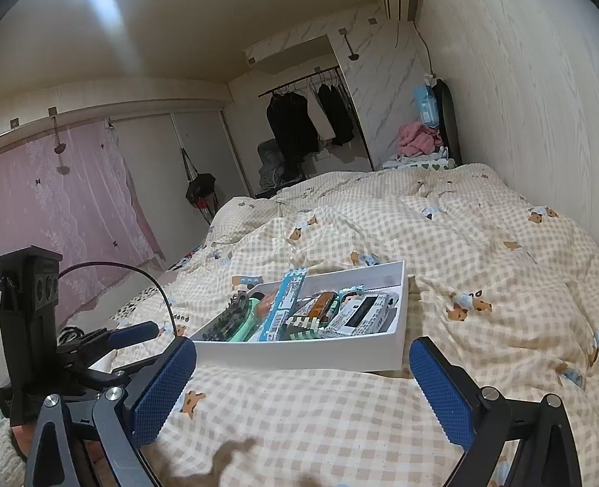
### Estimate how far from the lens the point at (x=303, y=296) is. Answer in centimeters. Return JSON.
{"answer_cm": 42.0}

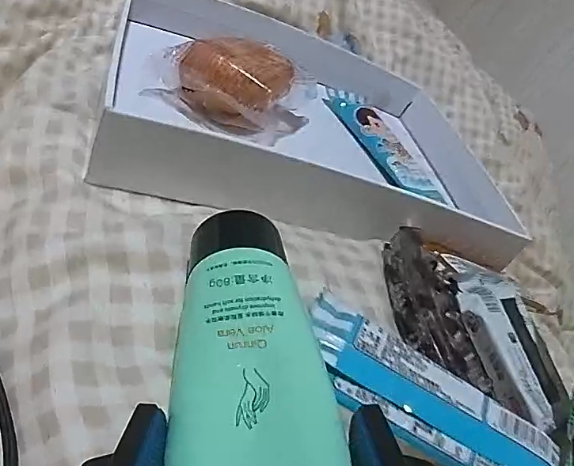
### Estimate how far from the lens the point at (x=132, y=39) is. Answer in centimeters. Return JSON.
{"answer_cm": 30.2}

